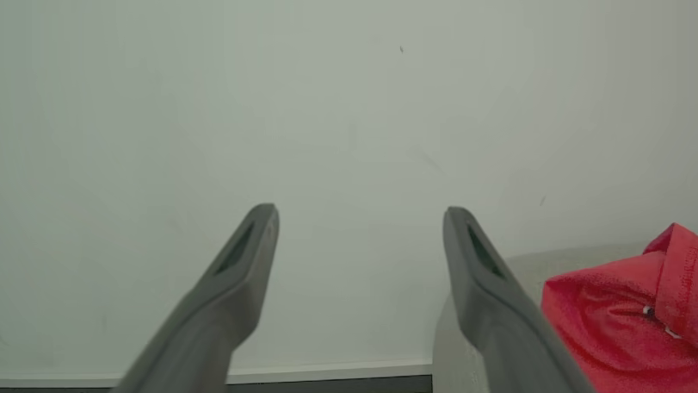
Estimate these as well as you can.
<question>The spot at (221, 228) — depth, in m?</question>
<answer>That's 0.709 m.</answer>
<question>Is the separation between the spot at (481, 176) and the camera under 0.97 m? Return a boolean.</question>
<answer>true</answer>
